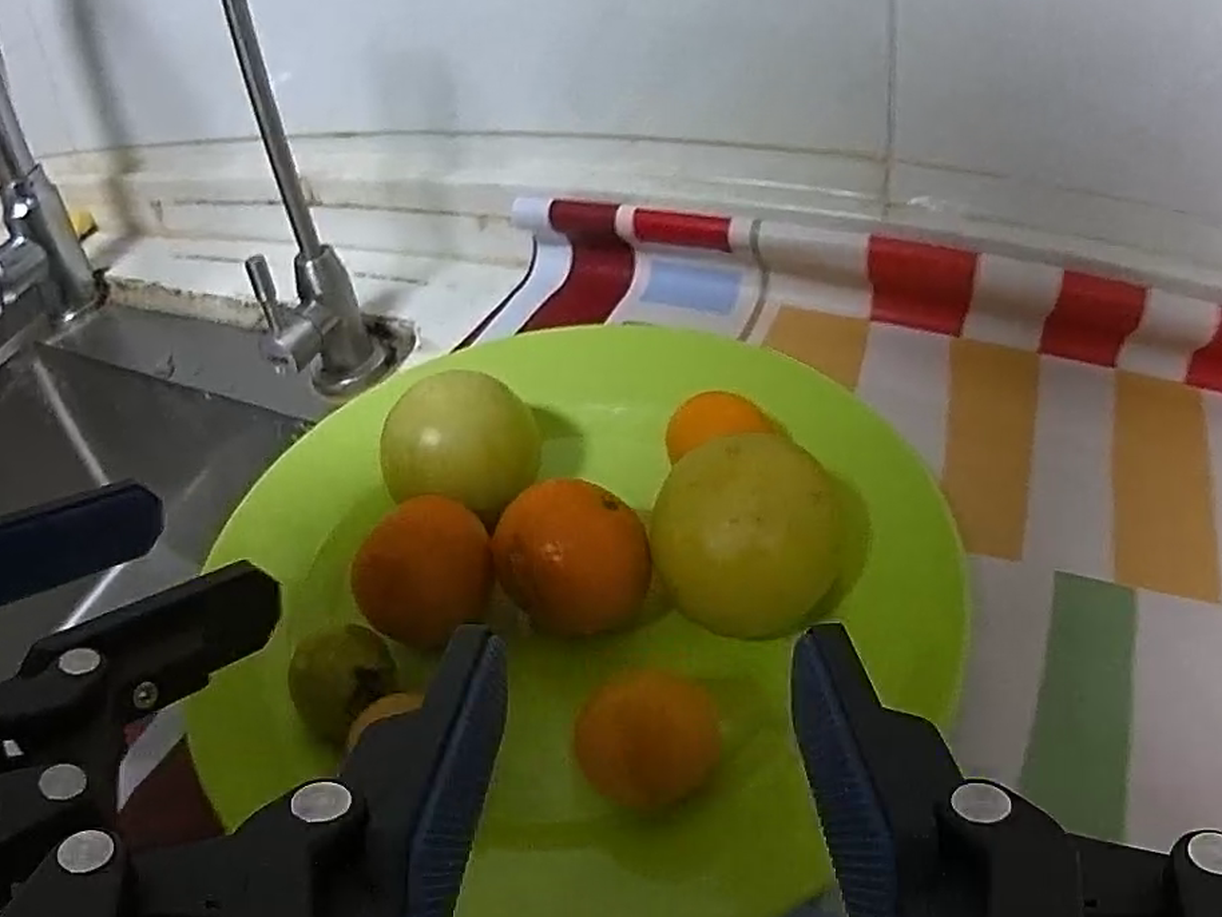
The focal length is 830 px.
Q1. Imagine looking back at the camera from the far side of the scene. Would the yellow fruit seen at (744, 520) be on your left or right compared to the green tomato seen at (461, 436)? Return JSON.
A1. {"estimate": "left"}

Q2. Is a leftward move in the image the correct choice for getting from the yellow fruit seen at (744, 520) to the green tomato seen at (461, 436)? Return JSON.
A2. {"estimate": "yes"}

